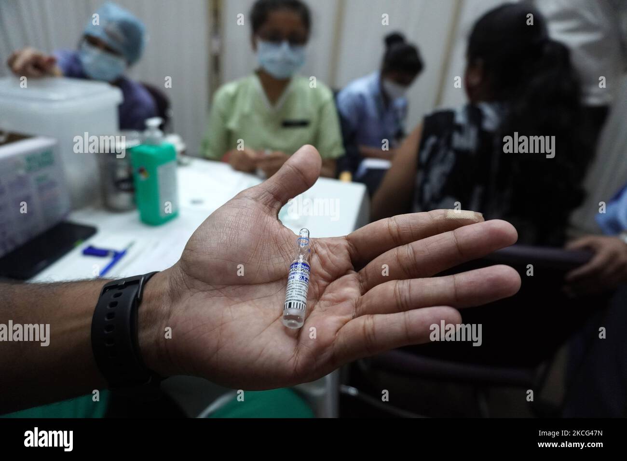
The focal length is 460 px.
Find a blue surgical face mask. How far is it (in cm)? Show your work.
Position in the image: (280, 58)
Edge pixels: (257, 53), (304, 62)
Size in the image = √((304 - 257)² + (62 - 53)²) = 48 px
Real size ≈ 13.0 cm
Depth = focal length · real size / size in the image = 460 · 13.0 / 48 = 124.6 cm
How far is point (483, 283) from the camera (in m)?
0.441
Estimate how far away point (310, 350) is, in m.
0.470
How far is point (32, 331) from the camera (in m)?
0.527
